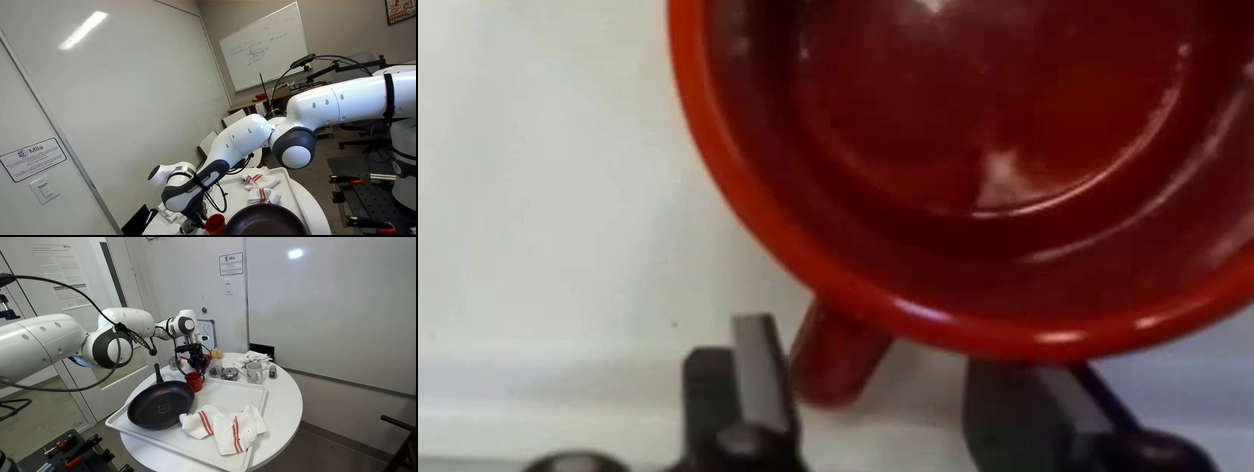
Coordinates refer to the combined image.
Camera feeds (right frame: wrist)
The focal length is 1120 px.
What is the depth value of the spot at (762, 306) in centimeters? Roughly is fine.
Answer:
roughly 23 centimetres
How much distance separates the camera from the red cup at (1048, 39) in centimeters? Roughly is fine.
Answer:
roughly 20 centimetres
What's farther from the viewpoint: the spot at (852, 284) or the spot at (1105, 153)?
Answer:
the spot at (1105, 153)
